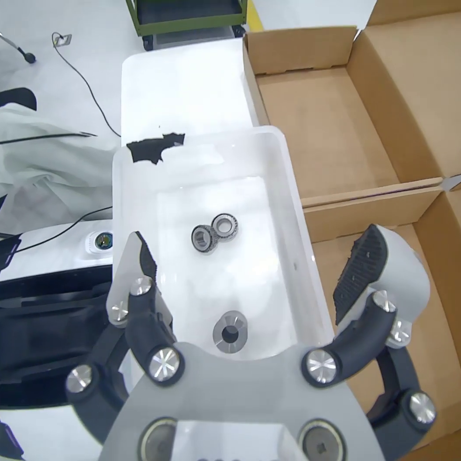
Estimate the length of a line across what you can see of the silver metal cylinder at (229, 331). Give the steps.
True size ≈ 3.8 cm
Edge pixels: (212, 331), (247, 331)
Apparent size = 247 - 212 = 35 px
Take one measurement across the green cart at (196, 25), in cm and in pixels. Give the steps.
True size ≈ 61.5 cm
Edge pixels: (134, 25), (242, 25)
Apparent size = 242 - 134 = 108 px
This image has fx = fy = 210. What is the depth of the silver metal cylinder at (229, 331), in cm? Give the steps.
Distance = focal length * true size / apparent size = 210 * 3.8 / 35 = 22.8 cm
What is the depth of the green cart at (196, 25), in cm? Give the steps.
Distance = focal length * true size / apparent size = 210 * 61.5 / 108 = 119.6 cm
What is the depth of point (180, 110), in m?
0.37
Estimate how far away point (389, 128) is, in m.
0.33
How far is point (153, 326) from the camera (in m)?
0.07
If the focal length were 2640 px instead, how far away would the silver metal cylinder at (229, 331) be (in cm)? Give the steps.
Distance = focal length * true size / apparent size = 2640 * 3.8 / 35 = 286.6 cm
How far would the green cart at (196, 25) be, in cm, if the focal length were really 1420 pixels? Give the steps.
Distance = focal length * true size / apparent size = 1420 * 61.5 / 108 = 808.6 cm
